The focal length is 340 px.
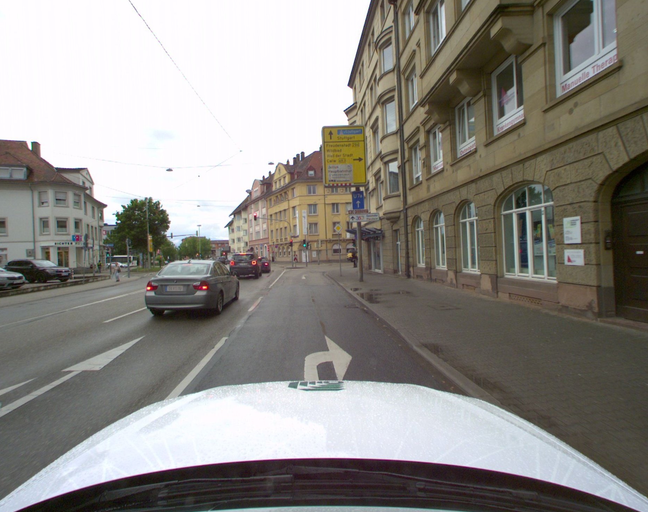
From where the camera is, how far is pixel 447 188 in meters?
12.1

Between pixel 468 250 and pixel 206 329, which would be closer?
pixel 206 329

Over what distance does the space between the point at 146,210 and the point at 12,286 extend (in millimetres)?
32549

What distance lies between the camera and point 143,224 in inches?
1835

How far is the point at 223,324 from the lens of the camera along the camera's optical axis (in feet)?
24.4

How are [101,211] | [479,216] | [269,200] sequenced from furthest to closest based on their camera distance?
[269,200]
[101,211]
[479,216]

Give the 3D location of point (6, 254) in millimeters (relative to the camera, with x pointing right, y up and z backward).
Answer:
(-37547, 109, -38645)

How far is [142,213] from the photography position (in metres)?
49.9

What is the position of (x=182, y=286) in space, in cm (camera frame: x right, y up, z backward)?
(-332, -69, -780)

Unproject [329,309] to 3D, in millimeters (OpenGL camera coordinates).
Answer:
(137, -1485, -9635)

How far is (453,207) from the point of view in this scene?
11881 mm

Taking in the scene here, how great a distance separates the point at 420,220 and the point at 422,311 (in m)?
8.17

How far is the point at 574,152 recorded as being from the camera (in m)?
6.62

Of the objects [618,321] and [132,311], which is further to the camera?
[132,311]

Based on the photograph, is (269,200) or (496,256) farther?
(269,200)

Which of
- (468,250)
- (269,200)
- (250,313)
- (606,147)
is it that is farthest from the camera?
(269,200)

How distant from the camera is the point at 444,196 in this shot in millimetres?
12489

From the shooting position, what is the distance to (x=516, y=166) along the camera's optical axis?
8392 mm

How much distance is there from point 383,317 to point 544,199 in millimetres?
4472

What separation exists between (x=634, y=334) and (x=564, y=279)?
1.78 m

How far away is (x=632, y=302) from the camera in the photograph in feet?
19.8

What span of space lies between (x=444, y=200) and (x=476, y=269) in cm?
302

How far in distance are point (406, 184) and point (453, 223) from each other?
544cm
